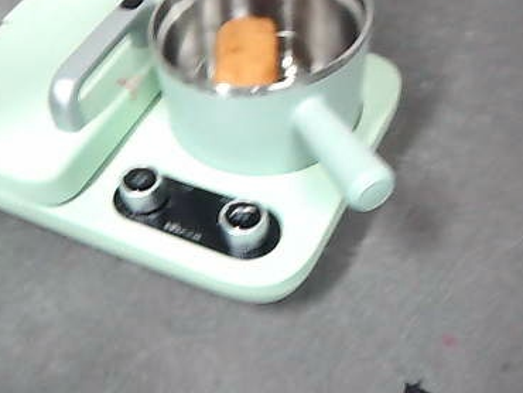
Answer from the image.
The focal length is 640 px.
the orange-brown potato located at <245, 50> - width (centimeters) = 4
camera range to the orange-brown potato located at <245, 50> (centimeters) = 44
